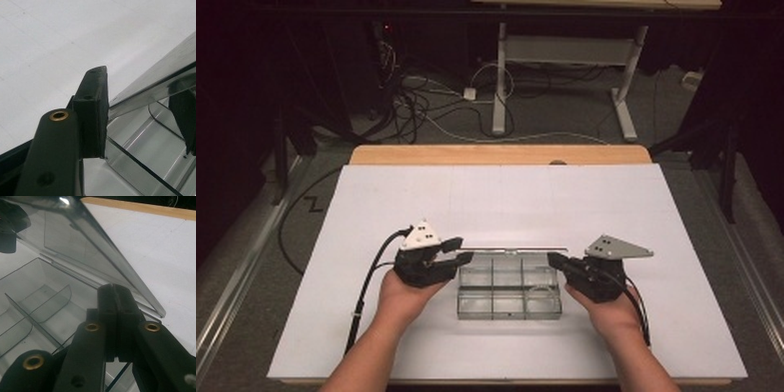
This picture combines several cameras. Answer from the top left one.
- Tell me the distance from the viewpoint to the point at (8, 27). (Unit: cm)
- 28.0 cm
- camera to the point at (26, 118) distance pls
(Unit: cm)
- 19.3 cm
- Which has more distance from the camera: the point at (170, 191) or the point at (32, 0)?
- the point at (32, 0)
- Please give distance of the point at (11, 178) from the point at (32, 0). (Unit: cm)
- 31.8 cm
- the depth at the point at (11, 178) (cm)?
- 6.5 cm
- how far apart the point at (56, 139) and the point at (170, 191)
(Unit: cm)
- 12.0 cm
